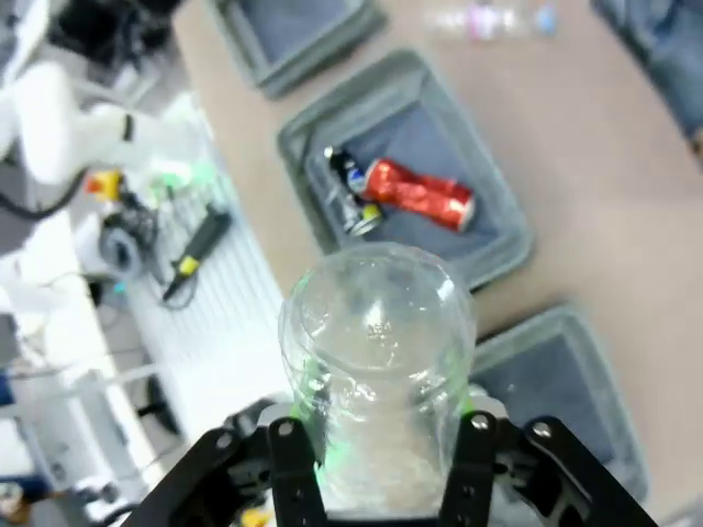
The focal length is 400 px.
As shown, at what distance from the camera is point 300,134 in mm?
512

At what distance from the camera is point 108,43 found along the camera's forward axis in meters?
1.992

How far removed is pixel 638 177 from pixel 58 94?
0.844 metres

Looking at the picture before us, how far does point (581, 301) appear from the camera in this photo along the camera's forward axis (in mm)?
427

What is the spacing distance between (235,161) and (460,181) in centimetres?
35.0

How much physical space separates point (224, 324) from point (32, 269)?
679mm

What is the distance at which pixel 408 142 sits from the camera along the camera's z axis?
496 mm

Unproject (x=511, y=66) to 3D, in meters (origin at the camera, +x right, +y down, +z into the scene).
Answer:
(0.207, -0.264, 0.444)

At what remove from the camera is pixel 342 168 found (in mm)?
492

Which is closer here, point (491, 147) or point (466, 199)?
point (466, 199)

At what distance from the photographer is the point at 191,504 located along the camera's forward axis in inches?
3.46

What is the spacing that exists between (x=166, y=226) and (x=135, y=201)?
4.99 inches

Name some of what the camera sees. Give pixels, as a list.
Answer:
- clear plastic cup [379,362]

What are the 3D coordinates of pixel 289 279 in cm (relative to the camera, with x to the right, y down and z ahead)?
(-8.7, 1.1, 57.9)

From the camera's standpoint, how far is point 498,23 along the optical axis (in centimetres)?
40.7

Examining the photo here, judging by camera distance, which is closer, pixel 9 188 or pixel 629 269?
pixel 629 269

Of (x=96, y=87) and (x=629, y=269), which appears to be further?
(x=96, y=87)

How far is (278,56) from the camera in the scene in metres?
0.568
